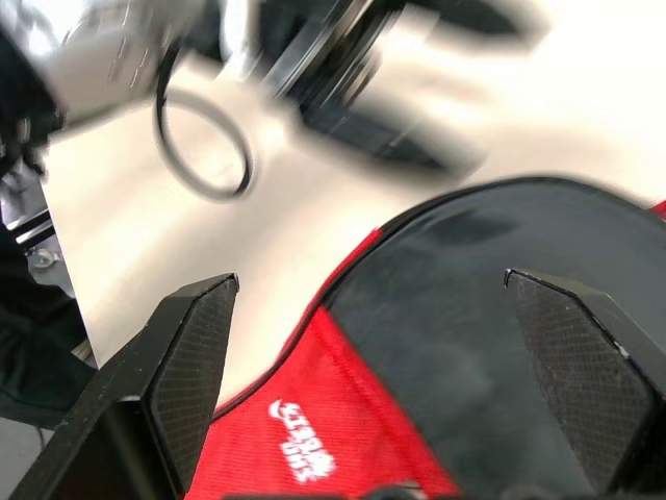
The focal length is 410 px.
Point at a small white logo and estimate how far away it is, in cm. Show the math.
Location: (310, 463)
Endpoints: (280, 400), (319, 478)
Size in pixels = √((319 - 280)² + (478 - 400)²) = 87 px
True size ≈ 3.8 cm
Depth = focal length · true size / size in pixels = 410 · 3.8 / 87 = 17.9 cm
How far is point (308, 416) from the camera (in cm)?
18.3
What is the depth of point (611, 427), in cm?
6.6
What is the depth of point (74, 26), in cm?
17.0
